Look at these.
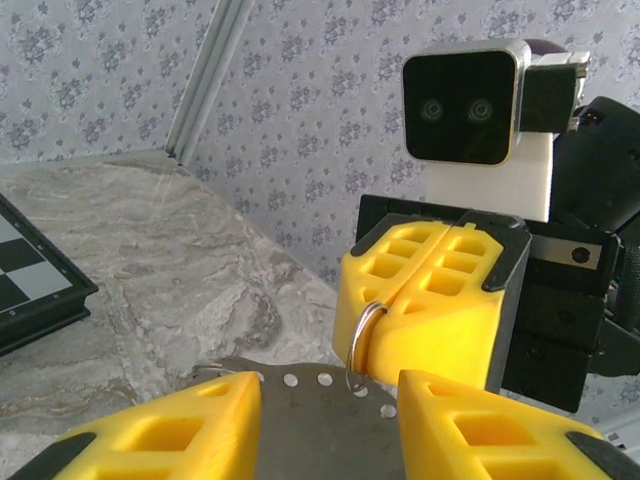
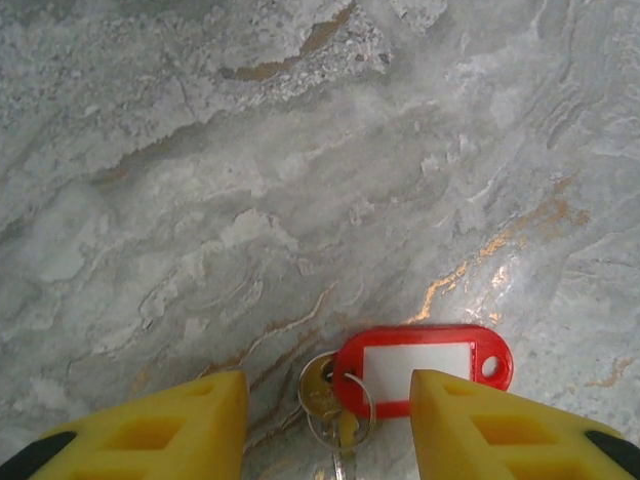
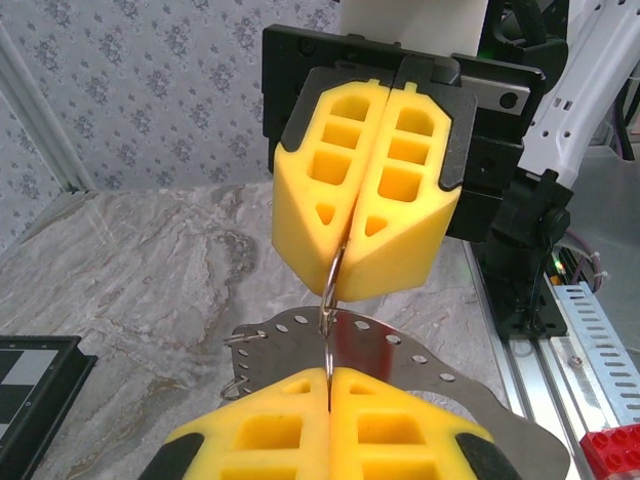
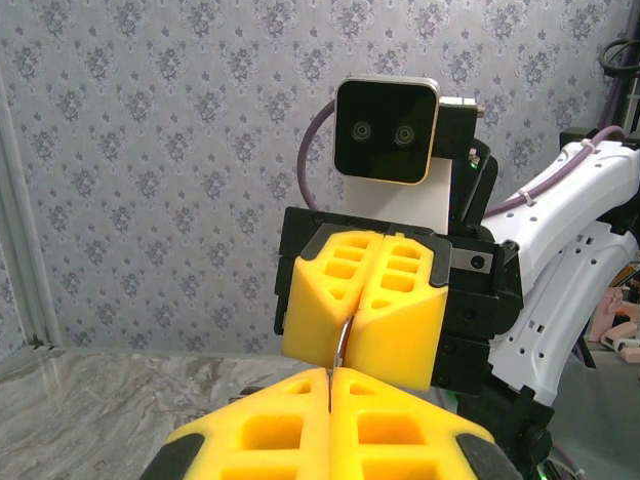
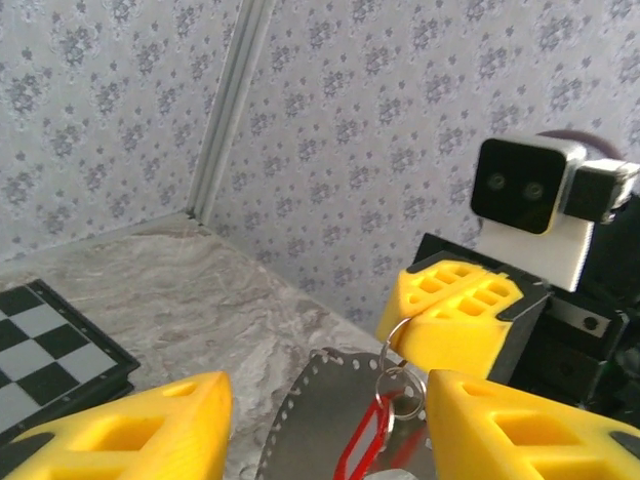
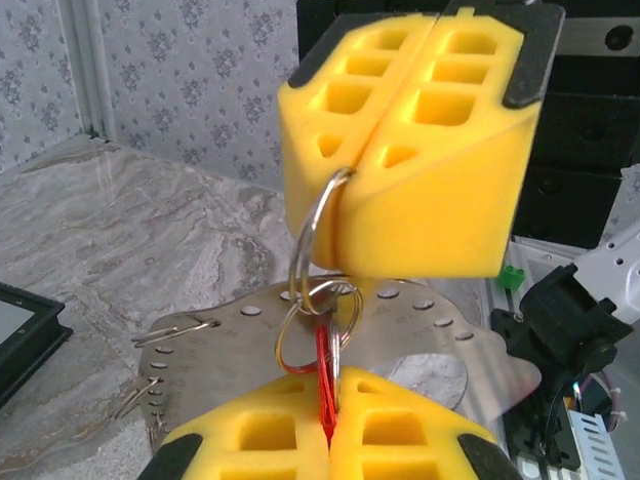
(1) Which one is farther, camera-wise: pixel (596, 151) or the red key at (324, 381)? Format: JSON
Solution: {"answer": "pixel (596, 151)"}
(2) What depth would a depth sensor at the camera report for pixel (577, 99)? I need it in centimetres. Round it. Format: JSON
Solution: {"answer_cm": 11}
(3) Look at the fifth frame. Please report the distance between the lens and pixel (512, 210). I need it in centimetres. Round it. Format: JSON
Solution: {"answer_cm": 19}
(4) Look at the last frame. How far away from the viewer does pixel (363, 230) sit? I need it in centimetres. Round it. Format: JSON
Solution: {"answer_cm": 6}
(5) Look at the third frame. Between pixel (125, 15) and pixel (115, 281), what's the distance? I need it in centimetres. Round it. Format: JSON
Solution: {"answer_cm": 42}
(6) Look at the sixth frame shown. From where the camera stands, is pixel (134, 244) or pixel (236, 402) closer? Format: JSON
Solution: {"answer": "pixel (236, 402)"}
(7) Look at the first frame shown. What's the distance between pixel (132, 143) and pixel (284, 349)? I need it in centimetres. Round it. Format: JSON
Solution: {"answer_cm": 50}
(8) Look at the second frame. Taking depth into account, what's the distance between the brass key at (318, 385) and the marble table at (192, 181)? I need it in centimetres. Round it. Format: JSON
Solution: {"answer_cm": 6}
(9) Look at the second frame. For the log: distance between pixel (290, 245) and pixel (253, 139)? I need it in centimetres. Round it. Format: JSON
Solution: {"answer_cm": 3}
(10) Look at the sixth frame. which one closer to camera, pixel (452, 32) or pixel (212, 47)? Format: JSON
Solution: {"answer": "pixel (452, 32)"}
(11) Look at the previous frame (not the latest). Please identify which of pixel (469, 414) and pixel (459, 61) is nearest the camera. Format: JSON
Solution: {"answer": "pixel (469, 414)"}
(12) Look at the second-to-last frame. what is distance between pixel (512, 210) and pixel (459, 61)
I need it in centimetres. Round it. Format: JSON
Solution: {"answer_cm": 53}
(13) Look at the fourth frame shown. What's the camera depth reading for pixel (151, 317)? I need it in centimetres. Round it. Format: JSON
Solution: {"answer_cm": 79}
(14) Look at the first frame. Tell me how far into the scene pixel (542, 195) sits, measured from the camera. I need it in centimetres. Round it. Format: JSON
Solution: {"answer_cm": 15}
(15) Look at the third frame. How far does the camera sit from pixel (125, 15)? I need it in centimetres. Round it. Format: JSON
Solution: {"answer_cm": 64}
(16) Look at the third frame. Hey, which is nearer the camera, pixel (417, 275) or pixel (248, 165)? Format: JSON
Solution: {"answer": "pixel (417, 275)"}
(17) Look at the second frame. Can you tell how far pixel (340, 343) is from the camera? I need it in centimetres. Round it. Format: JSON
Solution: {"answer_cm": 10}
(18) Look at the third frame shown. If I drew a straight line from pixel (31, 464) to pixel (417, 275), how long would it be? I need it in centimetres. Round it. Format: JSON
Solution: {"answer_cm": 45}
